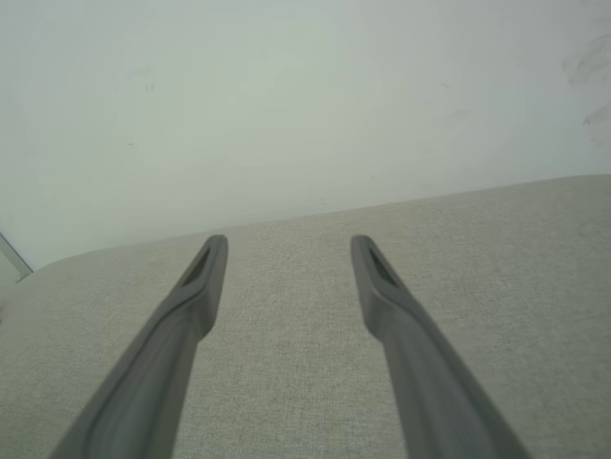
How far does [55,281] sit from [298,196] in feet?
1.605

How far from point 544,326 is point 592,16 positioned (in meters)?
0.489

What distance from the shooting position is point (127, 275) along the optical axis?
0.470 m

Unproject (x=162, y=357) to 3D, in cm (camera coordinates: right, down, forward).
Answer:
(-3.0, 2.7, 6.4)

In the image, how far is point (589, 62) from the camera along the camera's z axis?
1.542 feet

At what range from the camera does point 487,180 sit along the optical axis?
0.587 metres

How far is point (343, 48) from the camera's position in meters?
0.506

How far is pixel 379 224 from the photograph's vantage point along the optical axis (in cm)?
42.0

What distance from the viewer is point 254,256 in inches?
16.50

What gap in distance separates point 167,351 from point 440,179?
24.26 inches

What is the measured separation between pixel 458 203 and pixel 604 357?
244mm

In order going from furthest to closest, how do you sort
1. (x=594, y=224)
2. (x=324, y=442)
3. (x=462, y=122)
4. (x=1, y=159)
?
(x=1, y=159) → (x=462, y=122) → (x=594, y=224) → (x=324, y=442)

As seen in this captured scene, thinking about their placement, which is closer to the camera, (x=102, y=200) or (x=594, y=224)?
(x=594, y=224)

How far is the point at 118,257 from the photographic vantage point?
1.790 ft

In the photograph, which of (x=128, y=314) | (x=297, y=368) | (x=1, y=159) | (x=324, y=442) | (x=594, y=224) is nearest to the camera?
(x=324, y=442)

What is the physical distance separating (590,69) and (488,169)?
0.201 meters

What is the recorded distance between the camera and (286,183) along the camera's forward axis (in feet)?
2.119

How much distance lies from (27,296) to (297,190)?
1.758 feet

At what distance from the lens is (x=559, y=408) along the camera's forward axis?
0.197 meters

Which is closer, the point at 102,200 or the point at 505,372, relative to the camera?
the point at 505,372

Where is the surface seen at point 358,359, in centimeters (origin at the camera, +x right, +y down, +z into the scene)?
(4.3, 10.5, 25.4)

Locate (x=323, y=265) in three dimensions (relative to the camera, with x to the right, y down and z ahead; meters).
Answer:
(0.020, 0.042, 0.368)

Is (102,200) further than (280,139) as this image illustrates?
Yes
